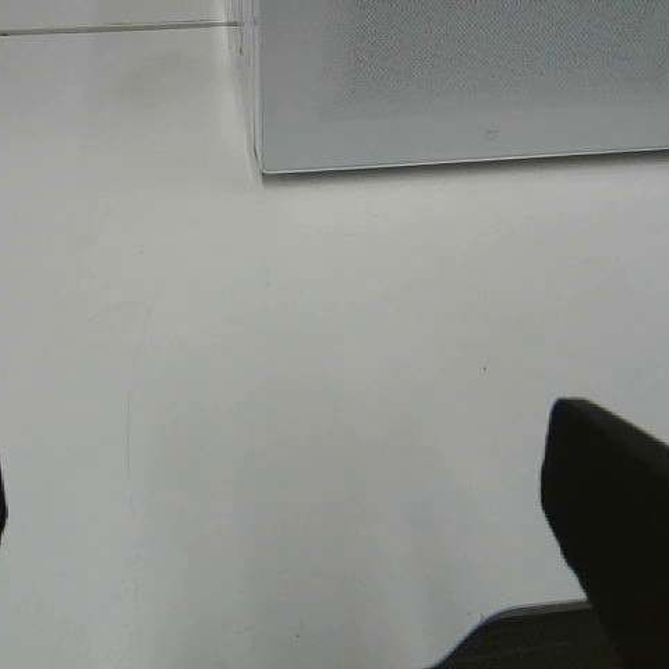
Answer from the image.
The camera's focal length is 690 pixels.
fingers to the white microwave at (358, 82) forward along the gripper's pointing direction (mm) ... 392
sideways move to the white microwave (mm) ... 63 right
